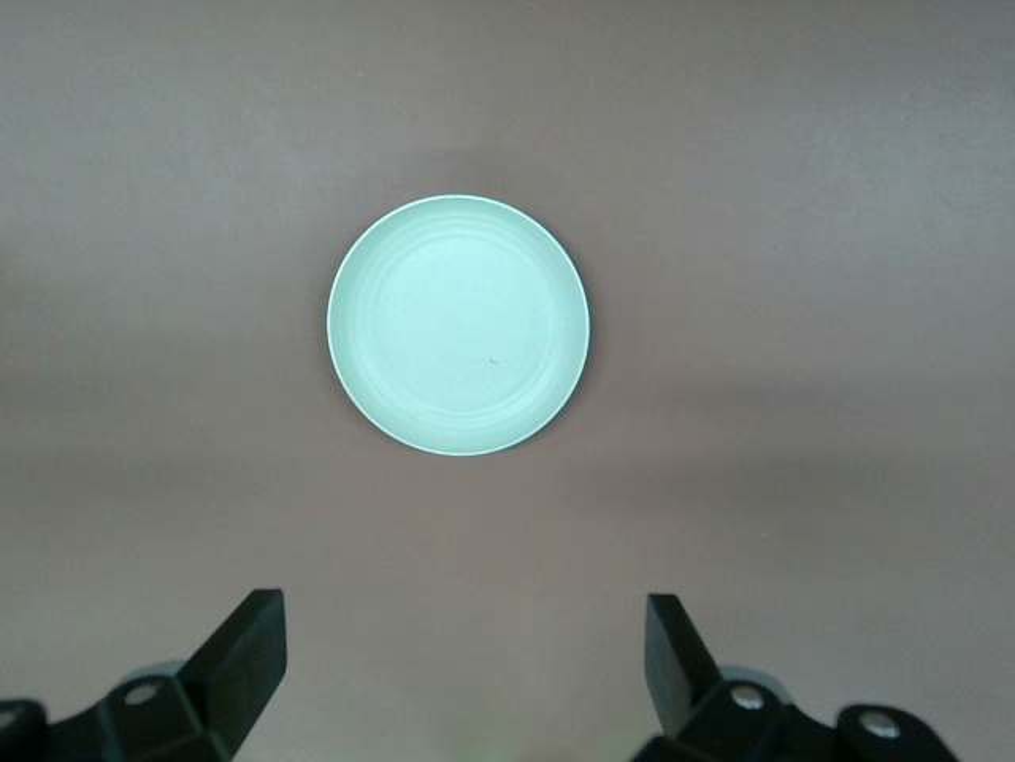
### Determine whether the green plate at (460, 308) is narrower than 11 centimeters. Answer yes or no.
no

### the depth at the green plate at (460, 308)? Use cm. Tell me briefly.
Roughly 54.5 centimeters.

